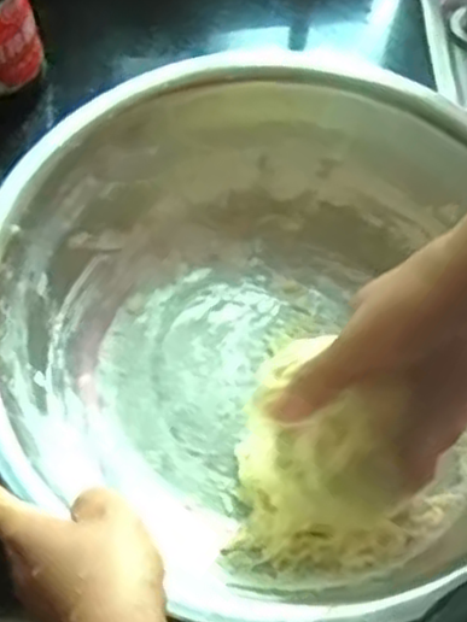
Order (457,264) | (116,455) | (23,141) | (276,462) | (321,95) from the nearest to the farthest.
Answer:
(457,264), (276,462), (116,455), (321,95), (23,141)

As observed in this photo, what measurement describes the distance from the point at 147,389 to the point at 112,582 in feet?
0.667

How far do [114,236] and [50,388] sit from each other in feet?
0.381

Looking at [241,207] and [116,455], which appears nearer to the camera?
[116,455]

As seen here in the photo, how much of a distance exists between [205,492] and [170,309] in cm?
12.6

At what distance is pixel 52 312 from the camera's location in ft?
1.748

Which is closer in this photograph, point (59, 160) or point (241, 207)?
point (59, 160)

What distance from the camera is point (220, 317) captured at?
0.576 m

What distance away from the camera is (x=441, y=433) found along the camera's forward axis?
42.4 cm

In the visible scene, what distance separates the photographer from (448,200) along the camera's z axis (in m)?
0.564

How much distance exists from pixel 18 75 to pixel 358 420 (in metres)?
0.364

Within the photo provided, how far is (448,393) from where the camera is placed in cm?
42.1

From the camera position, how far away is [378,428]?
16.84 inches

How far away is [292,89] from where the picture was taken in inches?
22.02

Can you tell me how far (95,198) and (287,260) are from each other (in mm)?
140

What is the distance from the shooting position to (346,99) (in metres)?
0.558

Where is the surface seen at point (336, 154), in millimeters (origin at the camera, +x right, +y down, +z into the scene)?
(67, -104, 587)

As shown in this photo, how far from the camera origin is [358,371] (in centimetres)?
40.8

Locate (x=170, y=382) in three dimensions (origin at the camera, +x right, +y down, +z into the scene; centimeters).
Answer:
(-4.0, 4.6, 55.0)

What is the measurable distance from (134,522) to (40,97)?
37.8 centimetres

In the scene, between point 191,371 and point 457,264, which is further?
point 191,371

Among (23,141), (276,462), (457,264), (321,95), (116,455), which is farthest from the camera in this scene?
(23,141)

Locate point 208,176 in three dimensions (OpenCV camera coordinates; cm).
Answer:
(-1.8, -9.1, 58.7)
